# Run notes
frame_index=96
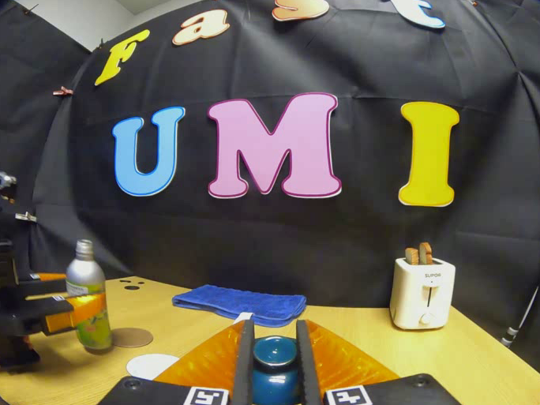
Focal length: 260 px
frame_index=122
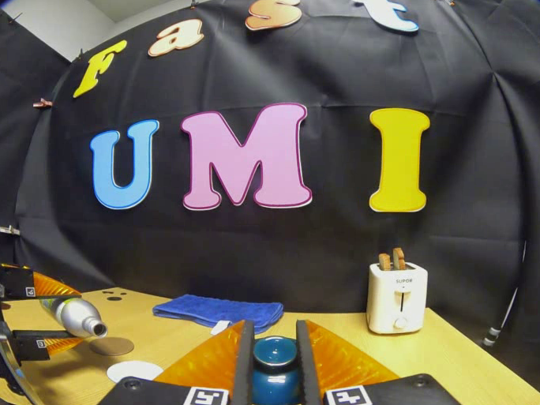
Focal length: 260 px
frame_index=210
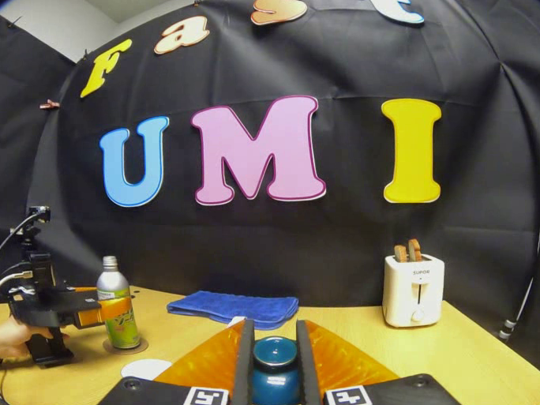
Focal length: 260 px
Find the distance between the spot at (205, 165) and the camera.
75.8 cm
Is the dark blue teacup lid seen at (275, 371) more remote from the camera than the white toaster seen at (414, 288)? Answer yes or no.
No
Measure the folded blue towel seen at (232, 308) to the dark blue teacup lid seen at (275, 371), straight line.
64.6 cm
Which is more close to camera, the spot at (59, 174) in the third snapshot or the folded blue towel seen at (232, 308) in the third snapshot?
The folded blue towel seen at (232, 308) in the third snapshot
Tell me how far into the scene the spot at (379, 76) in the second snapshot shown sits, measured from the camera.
62.2 cm
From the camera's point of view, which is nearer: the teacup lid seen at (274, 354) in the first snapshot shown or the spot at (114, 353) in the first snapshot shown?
The teacup lid seen at (274, 354) in the first snapshot shown
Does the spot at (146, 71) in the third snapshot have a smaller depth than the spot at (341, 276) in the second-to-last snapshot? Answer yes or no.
No
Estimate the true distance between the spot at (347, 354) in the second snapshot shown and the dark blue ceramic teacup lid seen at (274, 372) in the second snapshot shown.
3.4 cm
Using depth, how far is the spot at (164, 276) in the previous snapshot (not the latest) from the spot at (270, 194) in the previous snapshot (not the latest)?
50.7 cm
